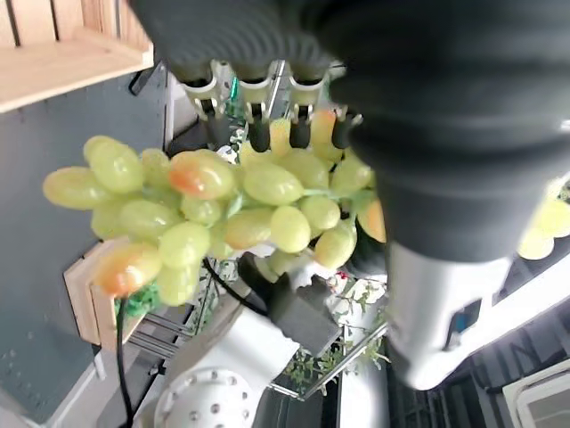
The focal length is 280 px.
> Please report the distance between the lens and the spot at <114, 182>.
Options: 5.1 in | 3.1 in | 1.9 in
5.1 in
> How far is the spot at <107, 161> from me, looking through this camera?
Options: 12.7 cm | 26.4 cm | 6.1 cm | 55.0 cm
12.7 cm
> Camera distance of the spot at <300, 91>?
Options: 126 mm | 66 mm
126 mm
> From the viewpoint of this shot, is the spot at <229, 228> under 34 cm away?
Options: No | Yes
Yes
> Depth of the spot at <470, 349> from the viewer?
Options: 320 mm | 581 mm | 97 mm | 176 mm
97 mm
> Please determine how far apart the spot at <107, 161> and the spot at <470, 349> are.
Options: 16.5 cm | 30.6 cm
16.5 cm
